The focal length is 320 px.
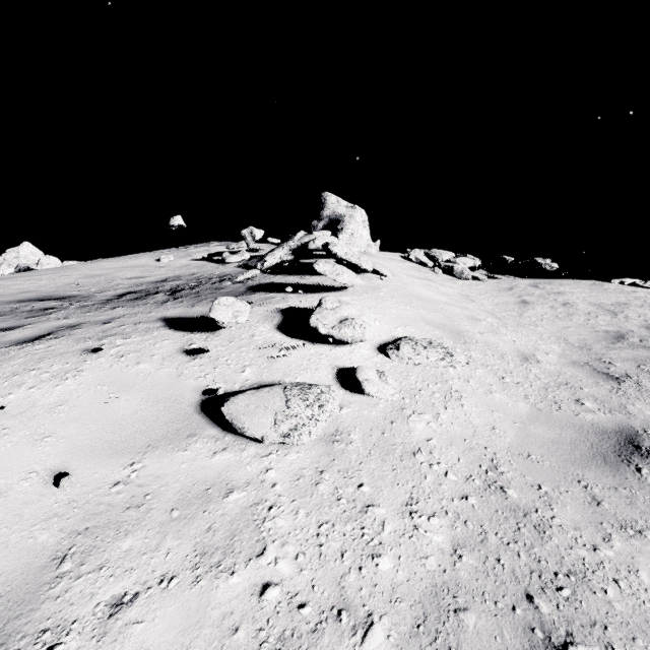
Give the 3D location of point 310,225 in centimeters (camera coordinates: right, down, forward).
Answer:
(-66, -443, 1452)

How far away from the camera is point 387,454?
2811 millimetres

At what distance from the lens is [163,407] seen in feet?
10.1

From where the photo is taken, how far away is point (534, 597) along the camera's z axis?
172 centimetres

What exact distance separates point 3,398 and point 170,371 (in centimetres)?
139

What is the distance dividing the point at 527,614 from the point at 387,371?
2514 millimetres

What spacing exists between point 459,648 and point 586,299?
12.1 m

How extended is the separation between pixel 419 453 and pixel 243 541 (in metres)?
1.61

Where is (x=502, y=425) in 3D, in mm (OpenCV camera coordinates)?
(1844, 1041, 3381)

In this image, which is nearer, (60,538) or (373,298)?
(60,538)

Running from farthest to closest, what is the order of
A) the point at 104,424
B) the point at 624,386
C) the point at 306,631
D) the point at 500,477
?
1. the point at 624,386
2. the point at 104,424
3. the point at 500,477
4. the point at 306,631

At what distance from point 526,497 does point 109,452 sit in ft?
10.6

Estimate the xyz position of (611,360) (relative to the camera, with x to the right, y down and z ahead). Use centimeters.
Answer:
(510, 62, 578)

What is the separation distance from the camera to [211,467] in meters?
2.50

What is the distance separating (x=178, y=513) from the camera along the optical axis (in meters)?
2.10

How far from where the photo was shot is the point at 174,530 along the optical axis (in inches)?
78.0

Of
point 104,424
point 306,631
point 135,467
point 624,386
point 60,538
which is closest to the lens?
point 306,631

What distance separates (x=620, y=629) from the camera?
1567mm

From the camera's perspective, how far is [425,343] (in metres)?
4.49

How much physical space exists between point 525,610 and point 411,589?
0.56 metres

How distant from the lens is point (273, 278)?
805cm

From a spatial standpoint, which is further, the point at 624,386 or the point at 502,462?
the point at 624,386

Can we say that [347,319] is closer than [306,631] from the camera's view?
No
